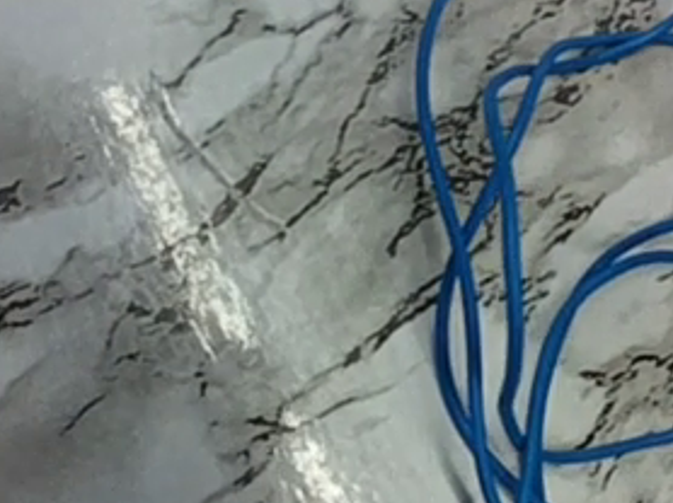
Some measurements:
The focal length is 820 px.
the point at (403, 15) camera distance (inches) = 5
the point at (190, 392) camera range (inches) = 4
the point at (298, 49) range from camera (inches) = 5
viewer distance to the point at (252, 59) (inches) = 5
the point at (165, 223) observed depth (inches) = 4
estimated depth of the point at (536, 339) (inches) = 4
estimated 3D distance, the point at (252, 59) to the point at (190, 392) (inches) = 2
